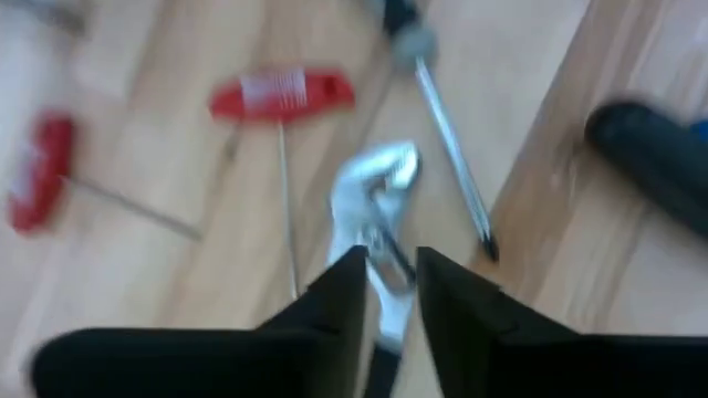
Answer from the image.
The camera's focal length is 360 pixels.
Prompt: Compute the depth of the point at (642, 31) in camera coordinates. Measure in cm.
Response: 15.0 centimeters.

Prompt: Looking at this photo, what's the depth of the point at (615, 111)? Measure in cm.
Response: 13.3 centimeters.

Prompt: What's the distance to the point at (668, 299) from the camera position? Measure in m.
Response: 0.149 meters.

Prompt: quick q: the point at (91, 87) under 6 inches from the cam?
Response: No.

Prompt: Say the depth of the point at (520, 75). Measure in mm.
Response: 161 millimeters.

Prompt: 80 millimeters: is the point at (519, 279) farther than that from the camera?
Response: Yes.

